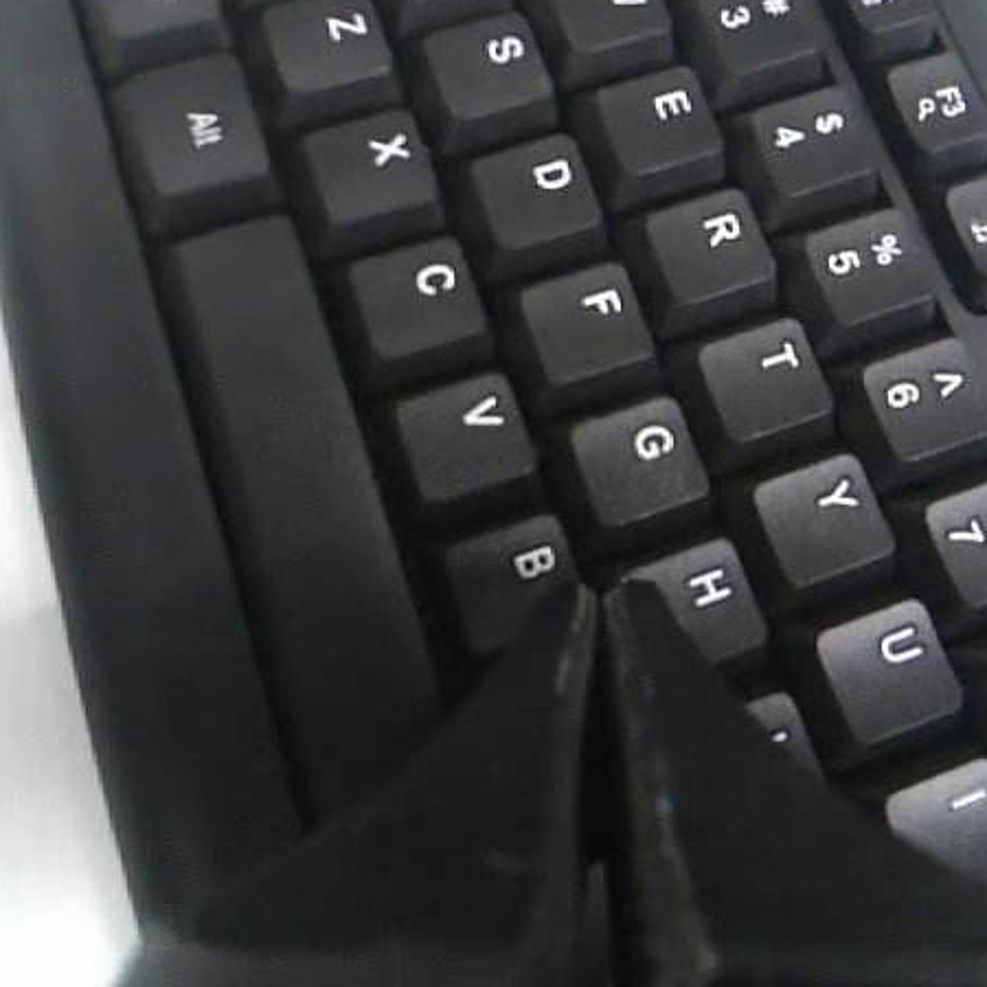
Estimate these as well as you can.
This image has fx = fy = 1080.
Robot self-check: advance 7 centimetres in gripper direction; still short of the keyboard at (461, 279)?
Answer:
Nope
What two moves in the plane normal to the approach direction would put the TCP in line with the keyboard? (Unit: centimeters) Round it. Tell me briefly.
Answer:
About 2 centimetres to the left and 4 centimetres up.
